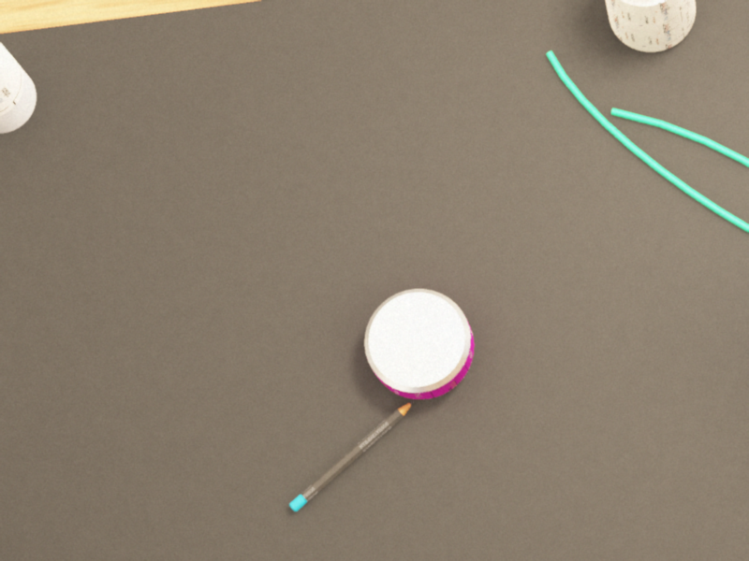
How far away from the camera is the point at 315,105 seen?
2.347m

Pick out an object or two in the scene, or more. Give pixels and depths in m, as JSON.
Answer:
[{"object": "can", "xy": [419, 344], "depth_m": 2.247}]

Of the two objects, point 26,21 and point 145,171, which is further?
point 26,21

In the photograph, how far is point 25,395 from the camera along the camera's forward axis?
2321 mm

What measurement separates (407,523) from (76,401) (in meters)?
0.294

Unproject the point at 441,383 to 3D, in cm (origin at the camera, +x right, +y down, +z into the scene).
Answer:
(5.3, 8.2, 223.9)

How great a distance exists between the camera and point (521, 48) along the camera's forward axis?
7.654 feet

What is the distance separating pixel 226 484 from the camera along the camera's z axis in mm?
2278

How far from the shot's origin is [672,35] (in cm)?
228.5

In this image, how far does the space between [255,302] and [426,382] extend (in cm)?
16.9

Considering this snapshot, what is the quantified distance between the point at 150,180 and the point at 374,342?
9.81 inches

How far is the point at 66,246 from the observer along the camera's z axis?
7.703 ft

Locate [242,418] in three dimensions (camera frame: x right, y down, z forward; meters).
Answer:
(-0.107, 0.112, 2.289)

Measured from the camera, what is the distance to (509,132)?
7.600 feet

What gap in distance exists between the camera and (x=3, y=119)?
2351mm

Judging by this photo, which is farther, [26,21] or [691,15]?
[26,21]

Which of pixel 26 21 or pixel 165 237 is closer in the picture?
pixel 165 237

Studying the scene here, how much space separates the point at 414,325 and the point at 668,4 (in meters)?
0.323
